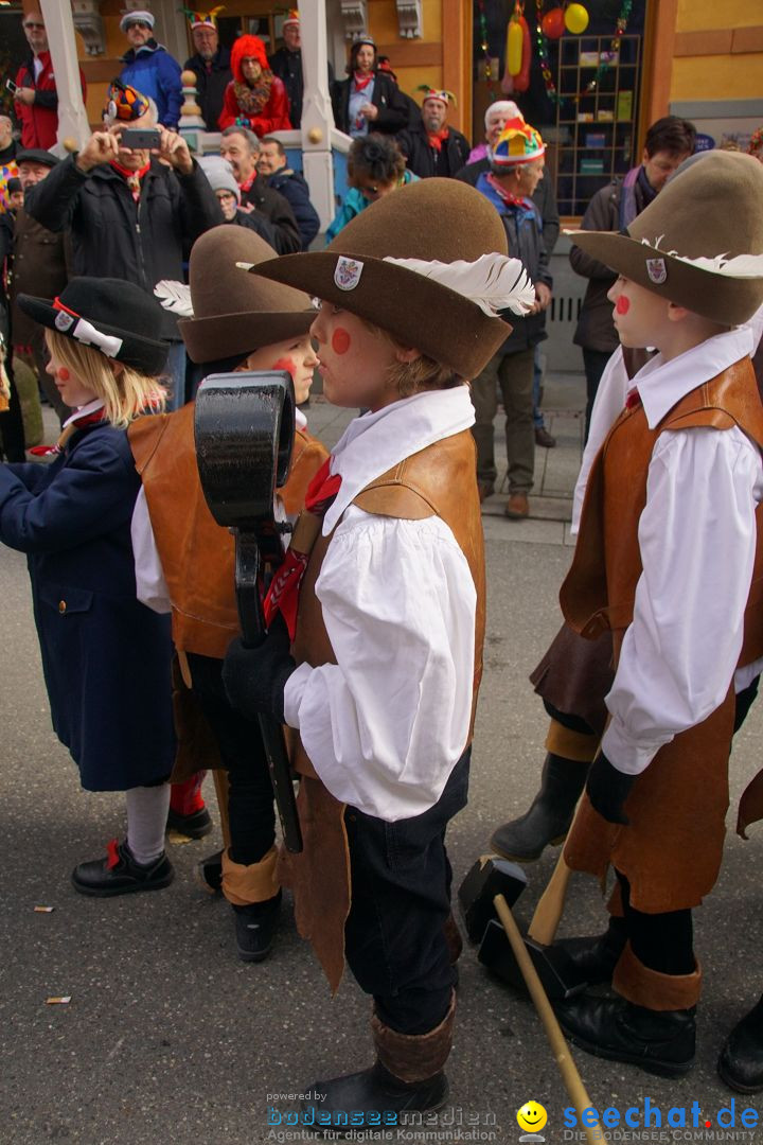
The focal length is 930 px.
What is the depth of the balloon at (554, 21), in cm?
970.3
